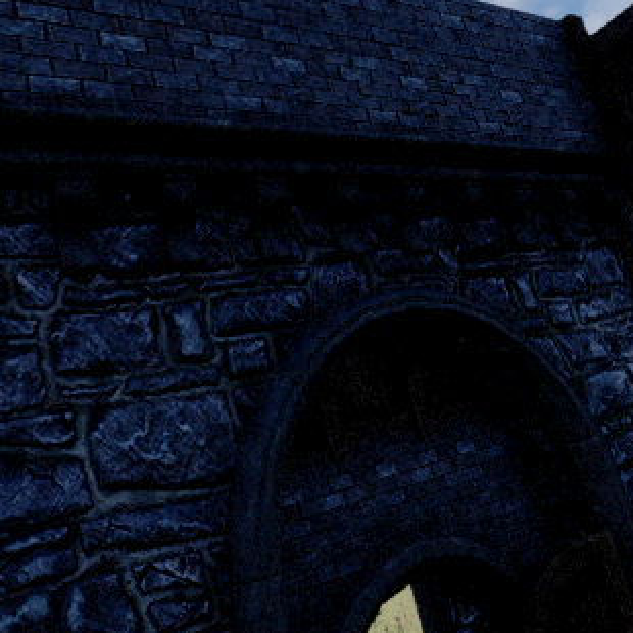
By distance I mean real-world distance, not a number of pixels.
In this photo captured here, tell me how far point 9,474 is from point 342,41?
592 cm

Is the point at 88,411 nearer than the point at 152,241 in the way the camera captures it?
Yes

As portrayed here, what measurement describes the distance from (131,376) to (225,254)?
5.27 ft

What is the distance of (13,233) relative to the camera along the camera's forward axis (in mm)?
5474

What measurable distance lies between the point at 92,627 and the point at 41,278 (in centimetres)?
279

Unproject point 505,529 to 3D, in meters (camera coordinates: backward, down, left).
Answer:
(-8.68, 2.74, -2.43)

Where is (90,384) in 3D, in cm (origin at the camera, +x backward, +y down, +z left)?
(-545, 56, 190)

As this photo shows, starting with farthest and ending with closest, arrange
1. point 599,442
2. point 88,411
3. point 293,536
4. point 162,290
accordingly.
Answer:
point 599,442 → point 293,536 → point 162,290 → point 88,411

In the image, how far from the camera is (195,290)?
6.23m

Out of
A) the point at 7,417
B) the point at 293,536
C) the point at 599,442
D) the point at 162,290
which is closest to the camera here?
the point at 7,417

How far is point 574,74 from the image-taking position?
10.4m

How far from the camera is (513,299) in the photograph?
28.5 feet

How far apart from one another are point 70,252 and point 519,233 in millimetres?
5962

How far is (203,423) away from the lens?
232 inches

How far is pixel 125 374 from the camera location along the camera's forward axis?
5633 millimetres

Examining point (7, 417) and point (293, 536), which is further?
point (293, 536)

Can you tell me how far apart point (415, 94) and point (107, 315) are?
4.82m

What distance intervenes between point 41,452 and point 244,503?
5.65ft

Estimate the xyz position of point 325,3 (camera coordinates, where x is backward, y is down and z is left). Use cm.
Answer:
(-779, -382, -11)

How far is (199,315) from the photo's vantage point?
20.3 feet

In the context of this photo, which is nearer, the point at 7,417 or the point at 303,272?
the point at 7,417

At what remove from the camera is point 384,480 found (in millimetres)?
7915

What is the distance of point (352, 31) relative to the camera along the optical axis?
788 cm
